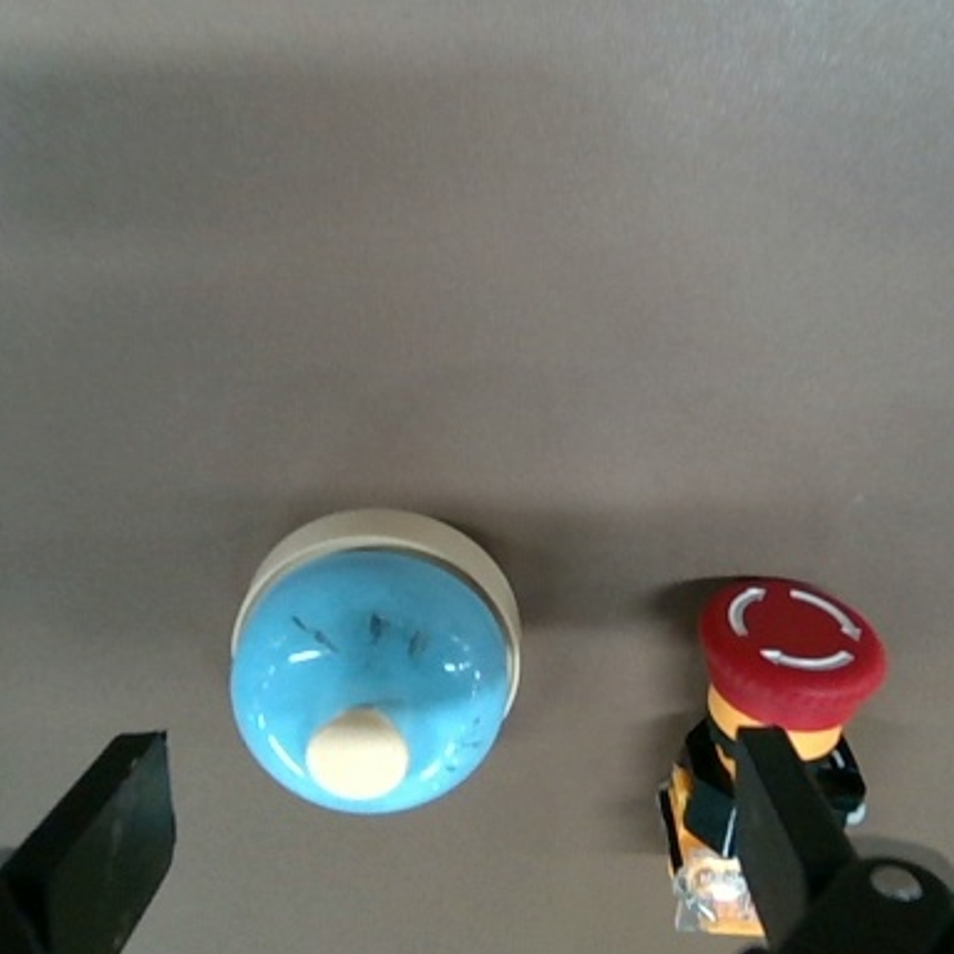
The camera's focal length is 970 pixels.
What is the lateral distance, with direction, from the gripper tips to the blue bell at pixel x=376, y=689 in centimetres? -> Left by 1.6 centimeters.
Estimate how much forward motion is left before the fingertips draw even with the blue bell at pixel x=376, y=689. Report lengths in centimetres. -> About 2.3 centimeters.
